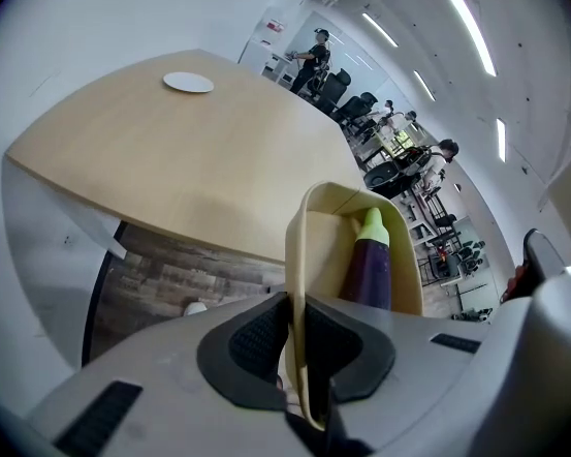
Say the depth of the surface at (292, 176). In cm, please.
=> I'd estimate 34.8 cm.
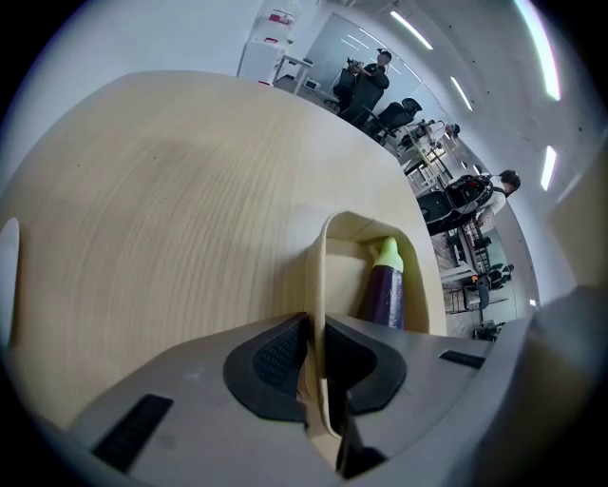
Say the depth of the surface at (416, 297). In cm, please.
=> I'd estimate 14.1 cm.
